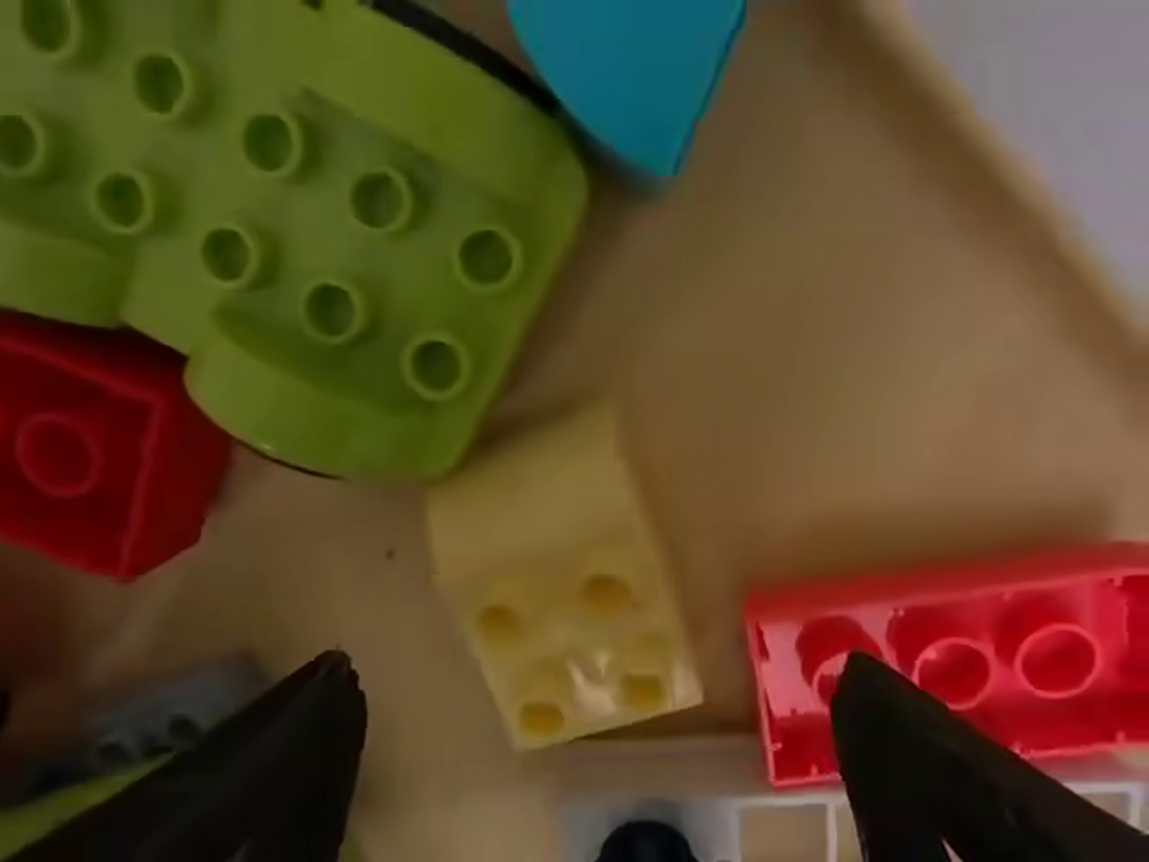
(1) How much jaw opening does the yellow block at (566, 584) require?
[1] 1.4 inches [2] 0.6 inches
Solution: [1]
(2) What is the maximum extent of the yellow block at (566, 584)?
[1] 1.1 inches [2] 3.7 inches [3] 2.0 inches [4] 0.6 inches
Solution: [3]
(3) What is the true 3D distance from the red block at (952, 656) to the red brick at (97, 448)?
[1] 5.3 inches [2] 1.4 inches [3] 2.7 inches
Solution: [1]
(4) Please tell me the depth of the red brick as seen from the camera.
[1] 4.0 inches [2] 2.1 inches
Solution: [1]
